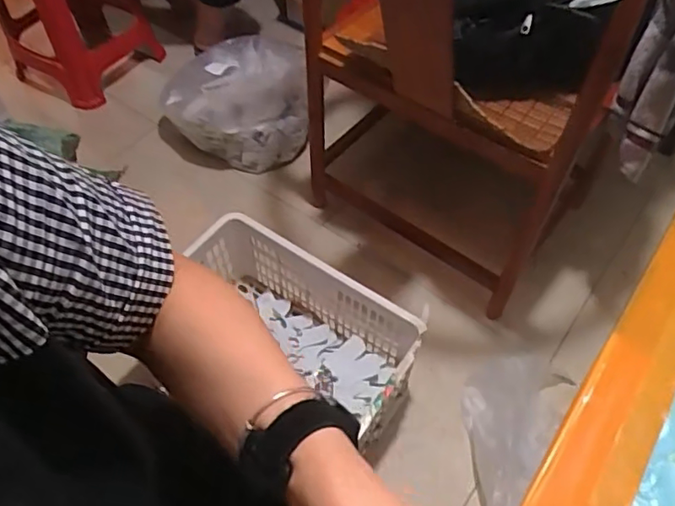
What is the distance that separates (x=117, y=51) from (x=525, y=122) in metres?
1.184

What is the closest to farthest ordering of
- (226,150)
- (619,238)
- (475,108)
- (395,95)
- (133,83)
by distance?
(475,108) → (395,95) → (619,238) → (226,150) → (133,83)

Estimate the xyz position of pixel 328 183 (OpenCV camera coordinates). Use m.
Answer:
(-0.021, -0.162, 1.300)

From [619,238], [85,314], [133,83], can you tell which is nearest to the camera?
[85,314]

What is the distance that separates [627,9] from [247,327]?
0.661 m

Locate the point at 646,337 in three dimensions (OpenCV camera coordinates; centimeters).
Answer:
(19.7, 5.4, 35.7)

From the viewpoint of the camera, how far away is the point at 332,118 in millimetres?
1677

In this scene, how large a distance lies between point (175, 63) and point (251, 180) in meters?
0.522

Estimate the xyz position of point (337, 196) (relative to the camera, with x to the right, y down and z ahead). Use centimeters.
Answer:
(0.1, -13.3, 130.6)

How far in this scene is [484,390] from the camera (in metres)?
1.078

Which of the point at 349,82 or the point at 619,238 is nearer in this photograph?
the point at 349,82

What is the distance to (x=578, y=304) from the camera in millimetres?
1205

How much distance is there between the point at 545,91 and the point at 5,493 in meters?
0.951

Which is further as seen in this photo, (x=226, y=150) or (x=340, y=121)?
(x=340, y=121)

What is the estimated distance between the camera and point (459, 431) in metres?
1.043

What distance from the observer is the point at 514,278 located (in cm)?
112.5

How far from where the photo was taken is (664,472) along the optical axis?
0.309m

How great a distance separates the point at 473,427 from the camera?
102.9 cm

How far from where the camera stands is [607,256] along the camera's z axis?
1252 mm

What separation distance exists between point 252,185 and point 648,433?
3.863 feet

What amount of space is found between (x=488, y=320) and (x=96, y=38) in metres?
1.288

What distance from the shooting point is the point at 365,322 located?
1.047 metres

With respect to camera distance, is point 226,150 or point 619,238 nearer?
point 619,238
